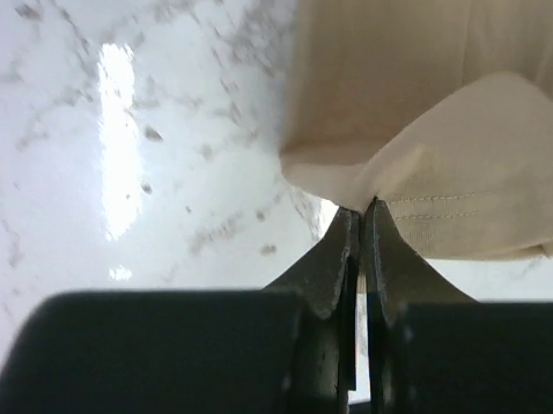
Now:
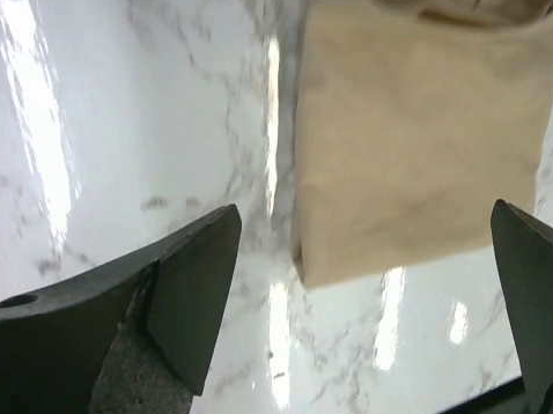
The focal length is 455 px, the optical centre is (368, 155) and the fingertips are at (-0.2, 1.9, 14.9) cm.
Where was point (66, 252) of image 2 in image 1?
[49, 1]
